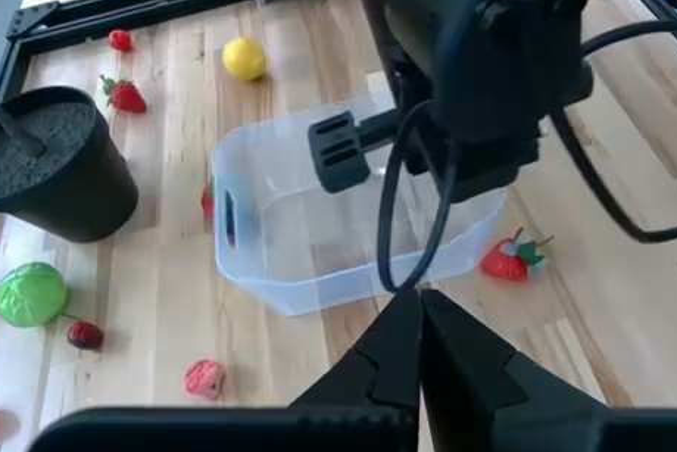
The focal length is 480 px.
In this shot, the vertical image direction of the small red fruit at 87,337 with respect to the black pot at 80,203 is down.
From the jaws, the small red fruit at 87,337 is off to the left as seen in the photo.
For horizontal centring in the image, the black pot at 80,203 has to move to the right.
